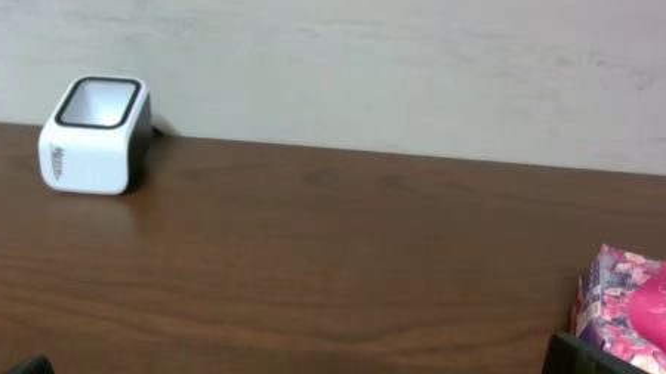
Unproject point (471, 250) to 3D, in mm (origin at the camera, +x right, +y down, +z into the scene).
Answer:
(124, 58, 445)

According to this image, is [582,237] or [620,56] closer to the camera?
[582,237]

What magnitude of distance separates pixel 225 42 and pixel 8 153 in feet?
0.92

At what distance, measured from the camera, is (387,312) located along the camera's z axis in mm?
359

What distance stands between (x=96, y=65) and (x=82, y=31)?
40 mm

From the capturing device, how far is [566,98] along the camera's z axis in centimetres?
58.1

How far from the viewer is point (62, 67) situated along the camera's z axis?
21.77 inches

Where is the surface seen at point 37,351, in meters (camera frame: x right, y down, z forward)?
(-0.190, 0.105, 0.285)

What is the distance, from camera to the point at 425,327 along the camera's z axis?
0.35 meters

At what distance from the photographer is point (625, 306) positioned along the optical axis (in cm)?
29.8

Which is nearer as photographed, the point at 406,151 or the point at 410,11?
the point at 410,11

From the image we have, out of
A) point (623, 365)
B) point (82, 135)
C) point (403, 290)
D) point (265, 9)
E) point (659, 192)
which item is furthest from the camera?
point (659, 192)

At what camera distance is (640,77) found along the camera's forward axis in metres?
0.57

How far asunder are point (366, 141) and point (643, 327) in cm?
37.3

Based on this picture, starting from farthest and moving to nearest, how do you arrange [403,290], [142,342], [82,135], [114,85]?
[114,85]
[82,135]
[403,290]
[142,342]

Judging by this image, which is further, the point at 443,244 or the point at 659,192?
the point at 659,192

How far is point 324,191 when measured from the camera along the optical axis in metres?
0.52

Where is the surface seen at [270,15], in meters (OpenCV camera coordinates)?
(-0.070, -0.187, 0.531)

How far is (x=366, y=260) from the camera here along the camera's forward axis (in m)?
0.41

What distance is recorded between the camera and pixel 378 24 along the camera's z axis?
21.15 inches

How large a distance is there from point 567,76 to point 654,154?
0.16 m

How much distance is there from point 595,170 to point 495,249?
0.26 meters

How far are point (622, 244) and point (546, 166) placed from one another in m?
0.17
